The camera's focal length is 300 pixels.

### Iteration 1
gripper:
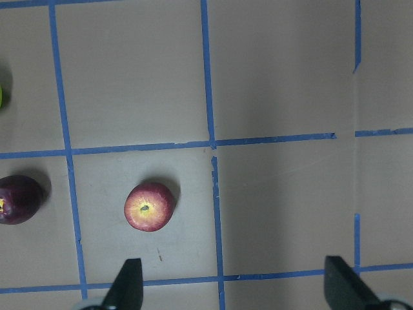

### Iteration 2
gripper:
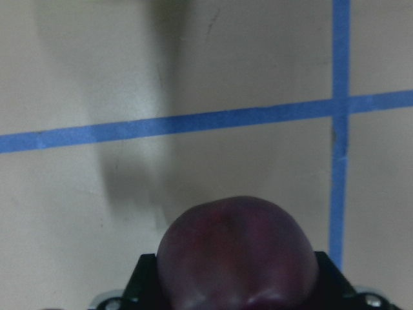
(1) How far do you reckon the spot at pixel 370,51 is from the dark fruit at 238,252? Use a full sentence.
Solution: The distance separating the spot at pixel 370,51 and the dark fruit at 238,252 is roughly 13.3 cm.
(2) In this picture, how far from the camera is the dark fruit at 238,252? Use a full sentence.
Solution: The camera depth at the dark fruit at 238,252 is 12.6 cm.
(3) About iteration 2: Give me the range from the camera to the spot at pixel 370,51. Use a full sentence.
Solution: The camera sees the spot at pixel 370,51 at a depth of 16.7 cm.
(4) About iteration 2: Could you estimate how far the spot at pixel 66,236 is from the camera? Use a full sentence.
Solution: The distance between the lens and the spot at pixel 66,236 is 18.0 cm.
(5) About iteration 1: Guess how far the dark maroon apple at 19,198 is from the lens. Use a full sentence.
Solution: From the lens, the dark maroon apple at 19,198 is about 45.0 cm away.
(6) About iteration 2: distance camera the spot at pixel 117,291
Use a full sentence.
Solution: The depth of the spot at pixel 117,291 is 19.4 cm.
